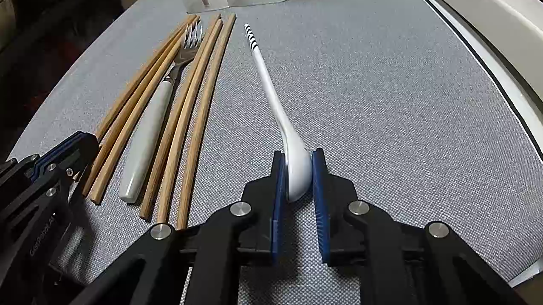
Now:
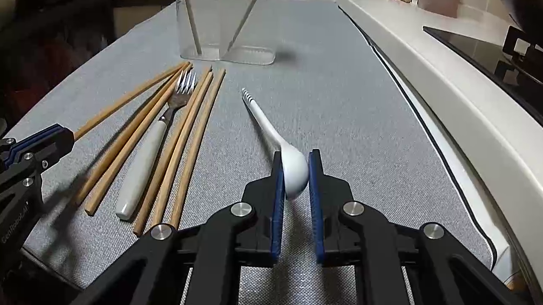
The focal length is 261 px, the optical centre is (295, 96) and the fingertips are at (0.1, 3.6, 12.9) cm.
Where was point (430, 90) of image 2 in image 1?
[469, 6]
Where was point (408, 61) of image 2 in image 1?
out of view
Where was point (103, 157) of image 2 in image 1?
[107, 135]
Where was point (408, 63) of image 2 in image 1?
out of view
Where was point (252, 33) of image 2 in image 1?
out of view
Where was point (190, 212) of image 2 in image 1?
[203, 182]
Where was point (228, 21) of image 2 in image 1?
out of view
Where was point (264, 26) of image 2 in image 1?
out of view
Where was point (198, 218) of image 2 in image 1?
[212, 188]
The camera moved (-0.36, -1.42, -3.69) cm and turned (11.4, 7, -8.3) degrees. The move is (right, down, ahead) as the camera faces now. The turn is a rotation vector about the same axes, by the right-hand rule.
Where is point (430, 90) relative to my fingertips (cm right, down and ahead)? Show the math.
In image 1: (469, 6)
Lens distortion: too large to triangulate
Estimated depth ≈ 26.2 cm
Right of the camera ≈ 15.0 cm
Down from the camera ≈ -0.7 cm
Offset = (right, down, depth) - fingertips = (15.0, -0.7, 26.2) - (0.1, 3.6, 12.9) = (14.9, -4.3, 13.3) cm
If I closed now, would that point be between the fingertips? no
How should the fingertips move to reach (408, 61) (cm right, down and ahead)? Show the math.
In image 1: out of view, so can't triangulate
Estimated depth ≈ 31.8 cm
Right of the camera ≈ 14.8 cm
Down from the camera ≈ -4.6 cm
Offset = (right, down, depth) - fingertips = (14.8, -4.6, 31.8) - (0.1, 3.6, 12.9) = (14.7, -8.2, 18.9) cm
If I closed now, would that point be between the fingertips? no
